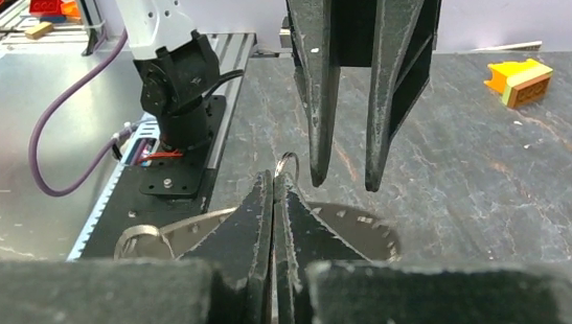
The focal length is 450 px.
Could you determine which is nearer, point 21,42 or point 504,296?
point 504,296

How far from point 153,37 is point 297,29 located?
32.2 cm

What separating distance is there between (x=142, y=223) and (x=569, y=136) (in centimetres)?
52.4

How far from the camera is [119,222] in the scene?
50.0 centimetres

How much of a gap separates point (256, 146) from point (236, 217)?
0.48m

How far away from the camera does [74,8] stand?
89.1 centimetres

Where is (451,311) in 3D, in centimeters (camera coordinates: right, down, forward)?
(1.2, 1.0, 3.3)

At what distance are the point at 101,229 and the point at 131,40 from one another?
0.21 m

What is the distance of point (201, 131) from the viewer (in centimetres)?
56.4

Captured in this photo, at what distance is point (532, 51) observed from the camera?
2.388ft

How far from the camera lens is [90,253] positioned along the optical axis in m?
0.47

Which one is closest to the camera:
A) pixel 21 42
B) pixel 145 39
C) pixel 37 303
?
pixel 37 303

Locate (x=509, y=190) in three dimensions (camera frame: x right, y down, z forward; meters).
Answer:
(0.247, 0.031, 0.505)

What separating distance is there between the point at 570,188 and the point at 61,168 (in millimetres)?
607

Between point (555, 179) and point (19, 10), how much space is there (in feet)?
3.48

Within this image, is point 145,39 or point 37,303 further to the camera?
point 145,39

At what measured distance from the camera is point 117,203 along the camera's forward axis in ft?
1.71

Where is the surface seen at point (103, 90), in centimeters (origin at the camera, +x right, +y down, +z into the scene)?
(-29.2, -11.5, 70.9)

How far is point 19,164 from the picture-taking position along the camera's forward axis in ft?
1.91

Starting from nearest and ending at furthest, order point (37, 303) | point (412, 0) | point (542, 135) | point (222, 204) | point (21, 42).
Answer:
point (37, 303), point (412, 0), point (222, 204), point (542, 135), point (21, 42)

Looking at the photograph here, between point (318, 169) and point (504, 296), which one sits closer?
point (504, 296)

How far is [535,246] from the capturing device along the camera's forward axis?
451 mm

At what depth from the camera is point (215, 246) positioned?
8.7cm
